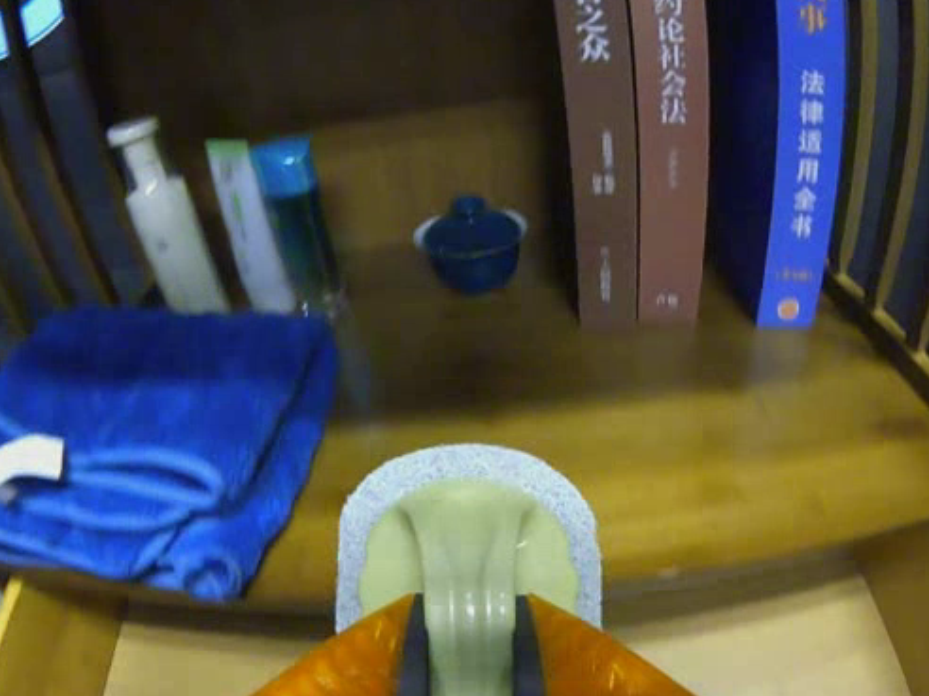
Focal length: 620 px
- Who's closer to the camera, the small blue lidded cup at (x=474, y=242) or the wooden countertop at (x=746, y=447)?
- The wooden countertop is closer to the camera.
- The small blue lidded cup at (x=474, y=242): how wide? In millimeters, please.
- My estimate is 76 millimeters.
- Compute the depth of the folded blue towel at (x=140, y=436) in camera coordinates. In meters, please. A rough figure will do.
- Maybe 0.26 meters.
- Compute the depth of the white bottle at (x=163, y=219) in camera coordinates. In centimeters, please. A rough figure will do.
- 40 centimeters, roughly.
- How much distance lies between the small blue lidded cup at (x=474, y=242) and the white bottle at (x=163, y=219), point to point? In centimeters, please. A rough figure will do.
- It comes to 23 centimeters.
